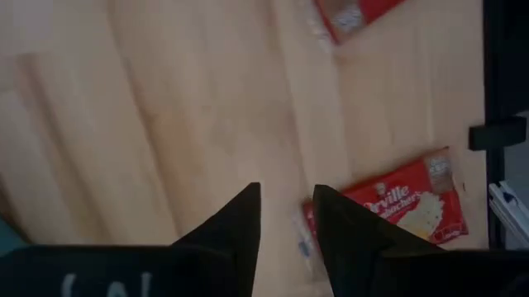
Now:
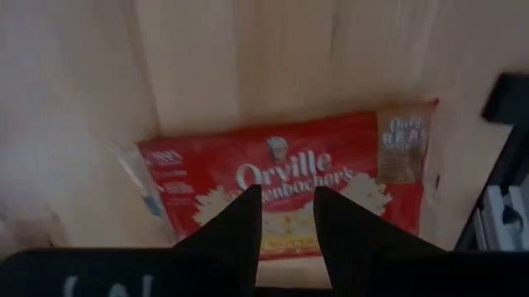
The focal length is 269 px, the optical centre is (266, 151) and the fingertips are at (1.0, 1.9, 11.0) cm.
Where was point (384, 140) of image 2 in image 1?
[430, 171]
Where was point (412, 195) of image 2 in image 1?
[453, 197]
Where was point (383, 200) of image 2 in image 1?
[440, 204]
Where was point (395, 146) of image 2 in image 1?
[437, 173]
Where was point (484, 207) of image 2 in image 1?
[493, 197]
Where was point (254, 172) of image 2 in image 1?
[369, 207]
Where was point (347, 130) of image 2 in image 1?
[411, 171]
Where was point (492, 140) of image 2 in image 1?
[479, 159]
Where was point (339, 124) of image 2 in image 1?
[406, 169]
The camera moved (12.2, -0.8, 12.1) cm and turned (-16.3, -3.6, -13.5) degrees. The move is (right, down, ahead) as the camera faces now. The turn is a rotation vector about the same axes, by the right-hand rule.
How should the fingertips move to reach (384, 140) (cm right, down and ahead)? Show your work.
Same point in image 1: (430, 171)
Lens distortion: small
Corrected for the turn = (430, 171) rotated by (16.3, 3.6, 13.5) degrees = (453, 135)
Shift in x = 453 - 384 = 69 px
Pixels from centre = 453 - 266 = 187 px
Depth = (focal length × move right - pixels from centre × move ahead) / shift = (269 × 12.2 - 187 × 12.1) / 69 = (3281.8 - 2262.7) / 69 = 1019.1 / 69 = 14.8 cm
Right of the camera = (x - centre x) × depth / focal length = (384 - 266) × 14.8 / 269 = 6.5 cm
Down from the camera = (y - centre y) × depth / focal length = (140 - 151) × 14.8 / 269 = -0.6 cm
Offset = (right, down, depth) - fingertips = (6.5, -0.6, 14.8) - (1.0, 1.9, 11.0) = (5.5, -2.5, 3.8) cm
Between the fingers? no
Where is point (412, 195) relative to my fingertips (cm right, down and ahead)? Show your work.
Same point in image 1: (453, 197)
Lens distortion: small
Corrected for the turn = (453, 197) rotated by (16.3, 3.6, 13.5) degrees = (465, 166)
Shift in x = 465 - 412 = 53 px
Pixels from centre = 465 - 266 = 199 px
Depth = (focal length × move right - pixels from centre × move ahead) / shift = (269 × 12.2 - 199 × 12.1) / 53 = (3281.8 - 2407.9) / 53 = 873.9 / 53 = 16.5 cm
Right of the camera = (x - centre x) × depth / focal length = (412 - 266) × 16.5 / 269 = 9.0 cm
Down from the camera = (y - centre y) × depth / focal length = (195 - 151) × 16.5 / 269 = 2.7 cm
Offset = (right, down, depth) - fingertips = (9.0, 2.7, 16.5) - (1.0, 1.9, 11.0) = (8.0, 0.8, 5.5) cm
Between the fingers? no
